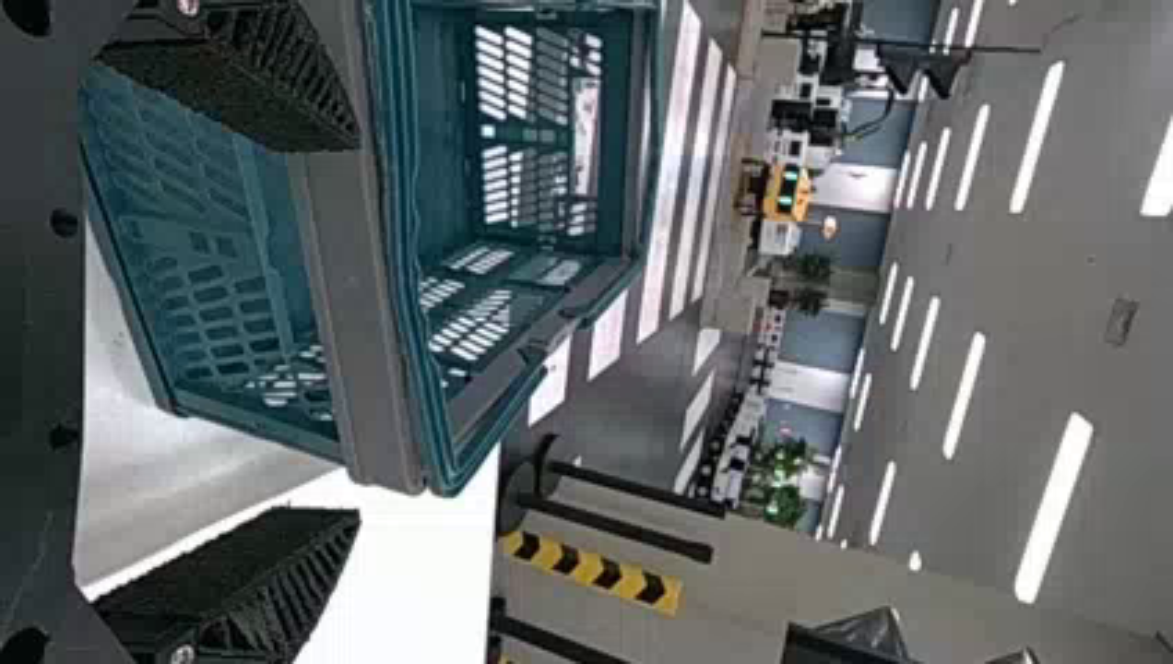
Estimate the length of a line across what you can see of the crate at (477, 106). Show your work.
Actual span ≈ 33.9 cm
Edges: (101, 243), (641, 250)
Apparent span = √((641 - 101)² + (250 - 243)²) = 540 px
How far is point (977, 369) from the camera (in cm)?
545.7
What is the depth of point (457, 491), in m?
0.26
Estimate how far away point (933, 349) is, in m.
7.28
